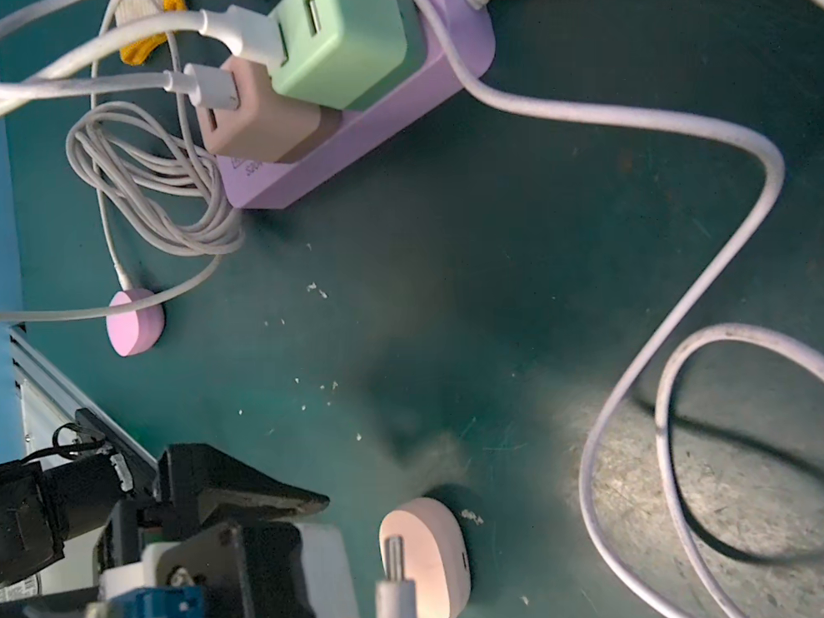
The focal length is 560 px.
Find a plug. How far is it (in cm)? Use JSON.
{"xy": [352, 44], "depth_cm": 19.0}
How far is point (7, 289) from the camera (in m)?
0.685
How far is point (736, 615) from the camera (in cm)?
19.0
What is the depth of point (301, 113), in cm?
23.0
